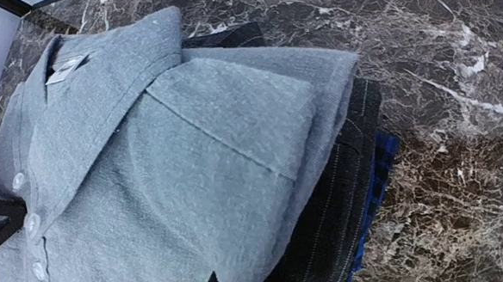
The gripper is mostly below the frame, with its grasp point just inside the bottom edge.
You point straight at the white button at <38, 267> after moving 5.1 inches left and 2.2 inches down.
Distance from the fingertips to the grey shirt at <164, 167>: 2.0 inches.
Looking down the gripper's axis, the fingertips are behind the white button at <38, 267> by 1.3 inches.
